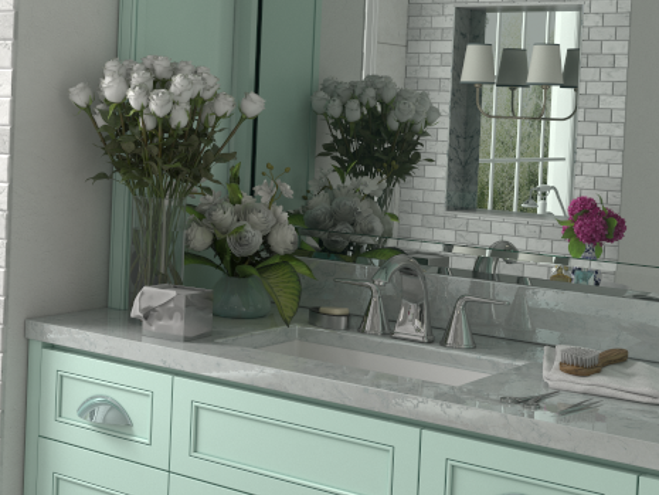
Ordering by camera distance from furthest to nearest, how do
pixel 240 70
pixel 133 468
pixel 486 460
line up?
pixel 240 70
pixel 133 468
pixel 486 460

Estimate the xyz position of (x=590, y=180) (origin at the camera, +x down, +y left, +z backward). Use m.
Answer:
(-0.16, -0.59, -2.97)

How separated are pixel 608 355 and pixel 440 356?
413 millimetres

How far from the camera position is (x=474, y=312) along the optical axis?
3.13m

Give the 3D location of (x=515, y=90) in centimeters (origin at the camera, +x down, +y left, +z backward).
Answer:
(-38, -44, -305)

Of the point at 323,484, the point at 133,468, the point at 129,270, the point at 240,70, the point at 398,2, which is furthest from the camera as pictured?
the point at 240,70

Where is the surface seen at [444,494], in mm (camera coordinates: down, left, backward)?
(453, -207, -2406)

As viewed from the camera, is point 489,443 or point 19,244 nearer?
point 489,443

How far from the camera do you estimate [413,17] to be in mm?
3175

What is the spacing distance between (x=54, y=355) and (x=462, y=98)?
1167 mm

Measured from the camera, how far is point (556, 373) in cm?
258

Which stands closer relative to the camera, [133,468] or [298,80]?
[133,468]

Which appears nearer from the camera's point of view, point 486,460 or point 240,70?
point 486,460

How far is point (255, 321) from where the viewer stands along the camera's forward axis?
3.13m

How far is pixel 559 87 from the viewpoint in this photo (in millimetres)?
2989

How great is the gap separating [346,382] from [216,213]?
0.76 m

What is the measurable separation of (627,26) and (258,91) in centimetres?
102

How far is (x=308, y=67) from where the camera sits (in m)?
3.35

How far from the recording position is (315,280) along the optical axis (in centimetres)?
337

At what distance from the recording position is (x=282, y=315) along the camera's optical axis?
3.02m

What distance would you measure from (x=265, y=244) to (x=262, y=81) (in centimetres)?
49

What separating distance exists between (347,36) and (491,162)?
52cm

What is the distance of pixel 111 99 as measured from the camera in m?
2.85
